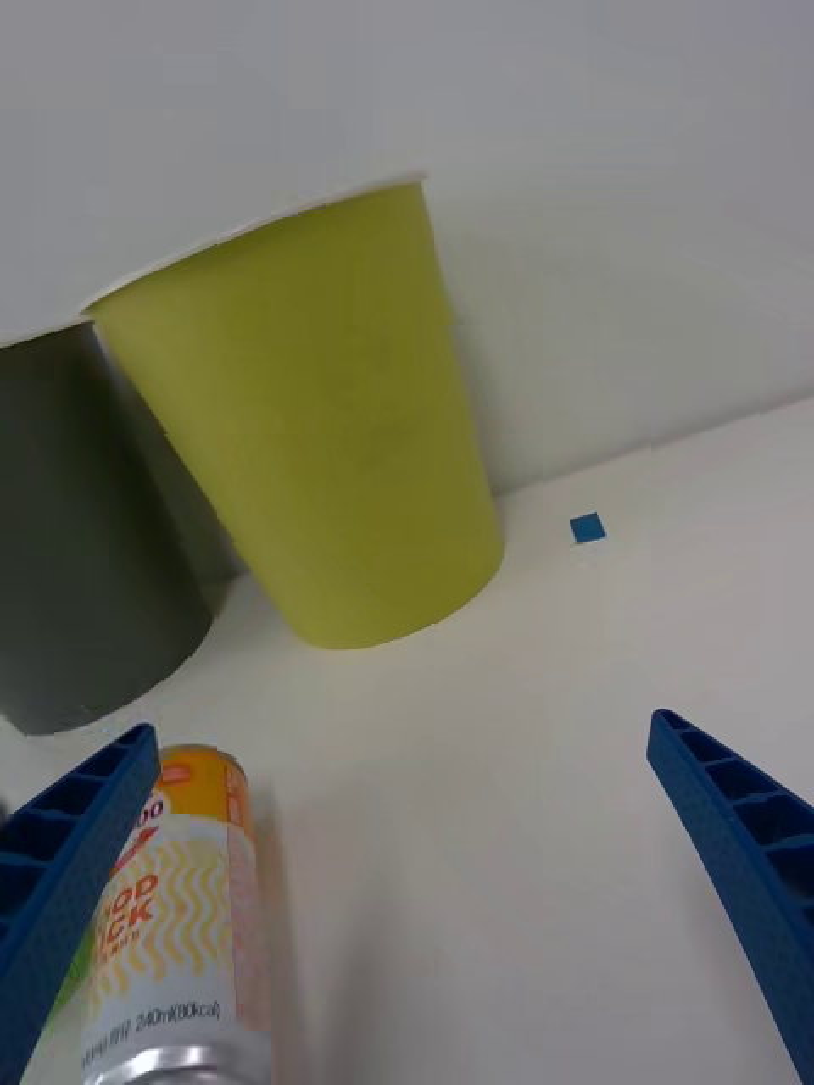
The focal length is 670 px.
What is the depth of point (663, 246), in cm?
46.3
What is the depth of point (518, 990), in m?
0.193
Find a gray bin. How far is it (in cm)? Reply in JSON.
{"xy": [77, 534], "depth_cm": 40.3}
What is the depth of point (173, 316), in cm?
30.8
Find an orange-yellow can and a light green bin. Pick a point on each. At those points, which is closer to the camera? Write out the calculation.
Orange-yellow can: at (180, 924), depth ≈ 19.3 cm
Light green bin: at (323, 424), depth ≈ 33.6 cm
Comparison: 19.3 < 33.6
Answer: orange-yellow can
